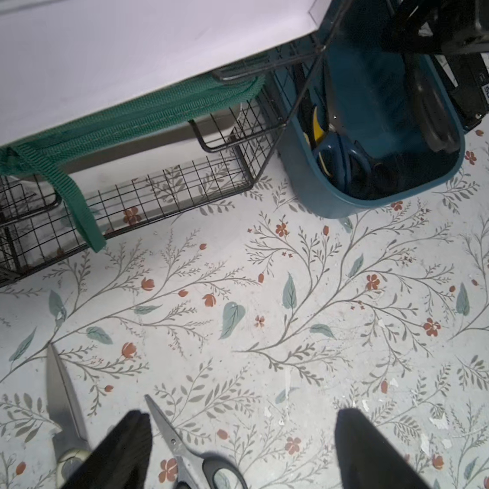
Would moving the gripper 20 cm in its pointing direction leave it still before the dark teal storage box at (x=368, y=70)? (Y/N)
Y

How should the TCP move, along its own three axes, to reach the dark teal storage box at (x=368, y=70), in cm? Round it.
15 cm right; 12 cm up; 33 cm forward

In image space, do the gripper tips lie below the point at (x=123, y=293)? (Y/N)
Y

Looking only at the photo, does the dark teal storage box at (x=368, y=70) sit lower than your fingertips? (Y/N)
N

